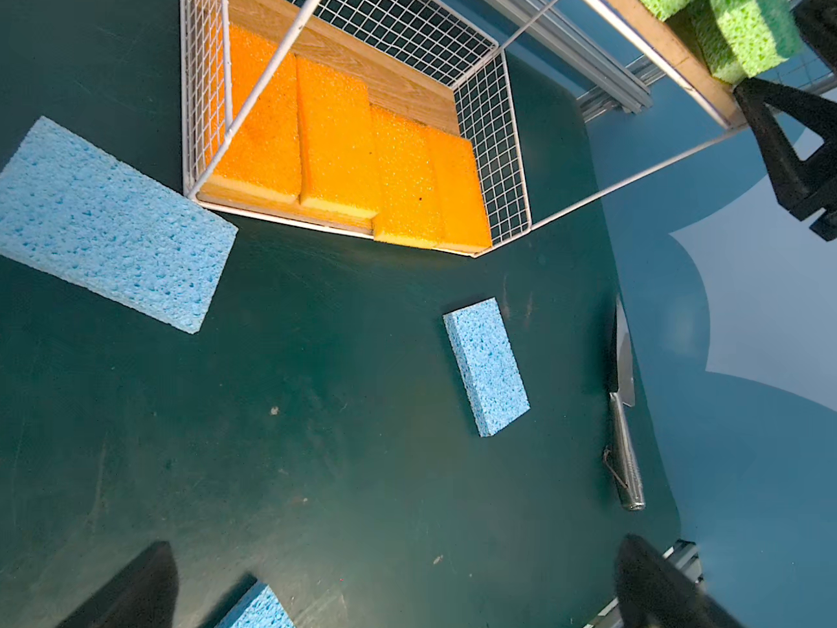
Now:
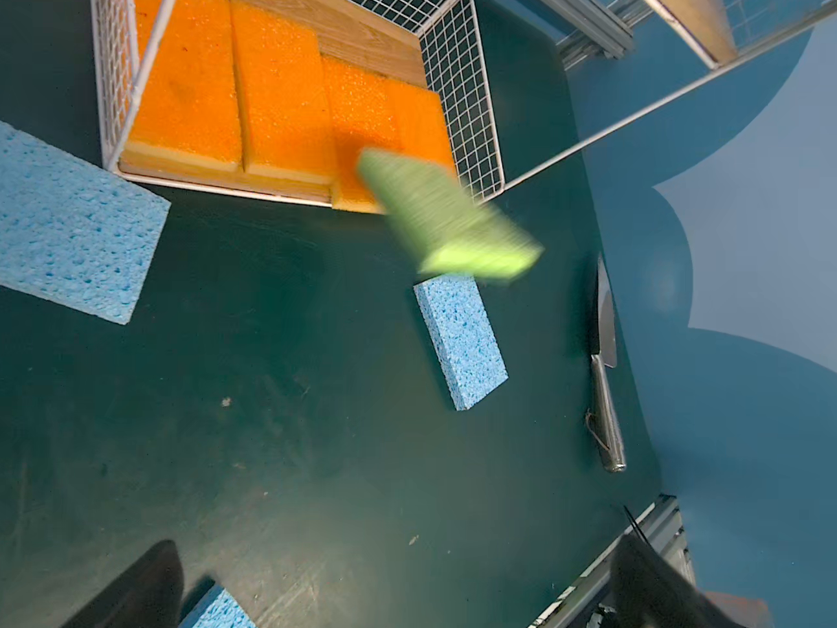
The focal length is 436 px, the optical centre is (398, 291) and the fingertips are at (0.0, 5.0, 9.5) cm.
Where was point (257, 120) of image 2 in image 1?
[315, 160]
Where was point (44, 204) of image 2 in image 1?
[136, 225]
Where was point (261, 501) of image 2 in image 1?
[301, 507]
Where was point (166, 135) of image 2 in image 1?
[239, 170]
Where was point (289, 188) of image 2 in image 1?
[336, 219]
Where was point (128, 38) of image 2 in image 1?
[221, 89]
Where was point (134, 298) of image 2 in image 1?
[204, 310]
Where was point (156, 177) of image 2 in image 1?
[226, 206]
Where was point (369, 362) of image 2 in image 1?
[401, 384]
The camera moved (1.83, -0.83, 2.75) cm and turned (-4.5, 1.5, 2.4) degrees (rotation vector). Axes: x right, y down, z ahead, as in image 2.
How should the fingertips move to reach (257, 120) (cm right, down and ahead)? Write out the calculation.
In image 1: (315, 160)
Lens distortion: small
Corrected for the turn = (315, 160) rotated by (4.5, -1.5, -2.4) degrees = (294, 125)
Parallax in x = 294 - 257 = 37 px
Pixels from centre = 294 - 398 = -104 px
Depth = (focal length * move right - pixels from centre * move ahead) / parallax = (436 * 1.83 - (-104) * 2.75) / 37 = (797.88 - (-286)) / 37 = 1083.88 / 37 = 29.3 cm
Right of the camera ≈ -9.5 cm
Down from the camera ≈ -10.7 cm
Offset = (right, down, depth) - fingertips = (-9.5, -10.7, 29.3) - (0.0, 5.0, 9.5) = (-9.5, -15.7, 19.8) cm
If I closed now, would that point be between the fingertips? no
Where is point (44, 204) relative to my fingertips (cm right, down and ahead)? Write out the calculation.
In image 1: (136, 225)
Lens distortion: small
Corrected for the turn = (136, 225) rotated by (4.5, -1.5, -2.4) degrees = (113, 200)
Parallax in x = 113 - 44 = 69 px
Pixels from centre = 113 - 398 = -285 px
Depth = (focal length * move right - pixels from centre * move ahead) / parallax = (436 * 1.83 - (-285) * 2.75) / 69 = (797.88 - (-783.75)) / 69 = 1581.63 / 69 = 22.9 cm
Right of the camera ≈ -18.6 cm
Down from the camera ≈ -4.3 cm
Offset = (right, down, depth) - fingertips = (-18.6, -4.3, 22.9) - (0.0, 5.0, 9.5) = (-18.6, -9.3, 13.4) cm
If I closed now, would that point be between the fingertips? no
